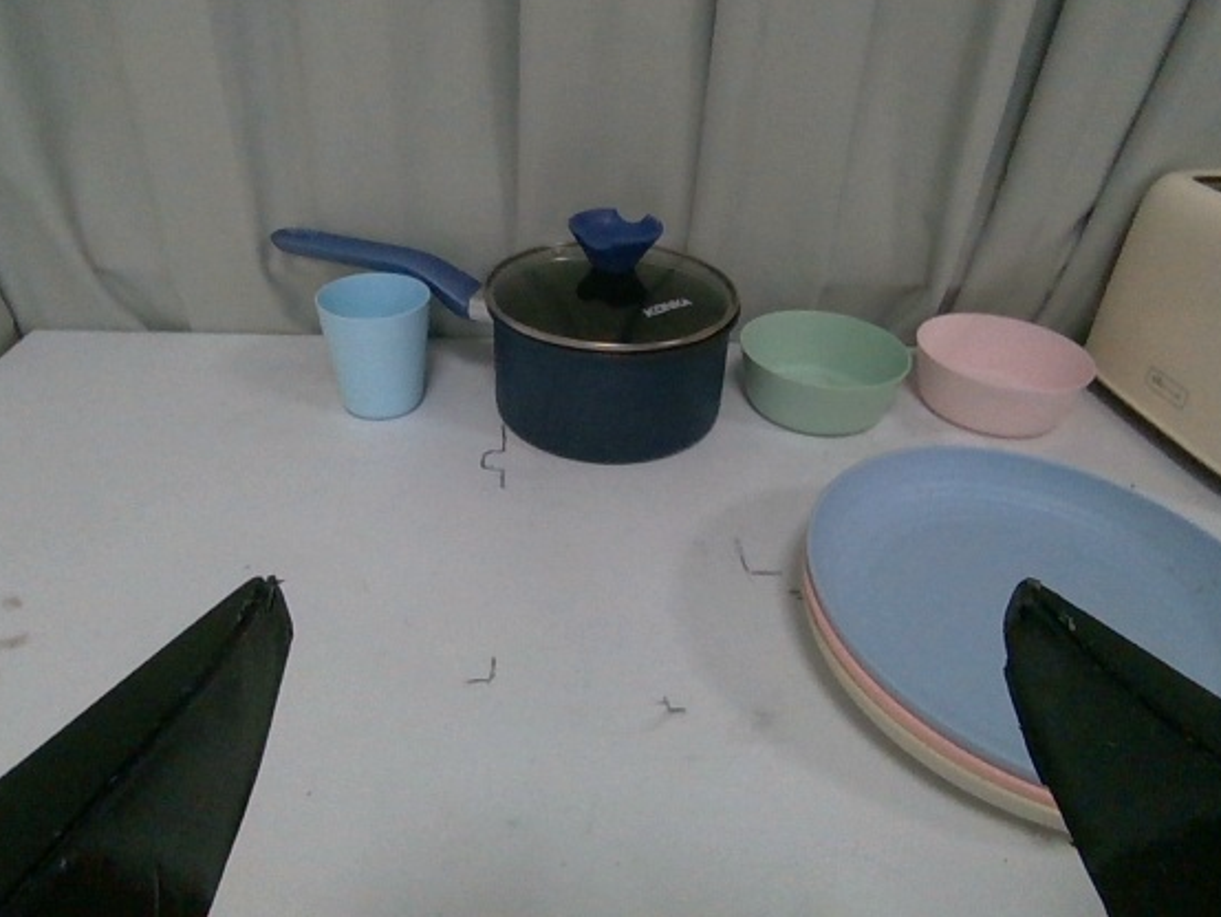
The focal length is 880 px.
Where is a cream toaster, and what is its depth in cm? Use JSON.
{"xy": [1173, 331], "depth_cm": 59.0}
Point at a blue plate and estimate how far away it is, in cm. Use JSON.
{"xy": [924, 536], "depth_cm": 49.1}
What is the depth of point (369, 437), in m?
0.60
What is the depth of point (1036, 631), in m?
0.09
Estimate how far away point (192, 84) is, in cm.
57.9
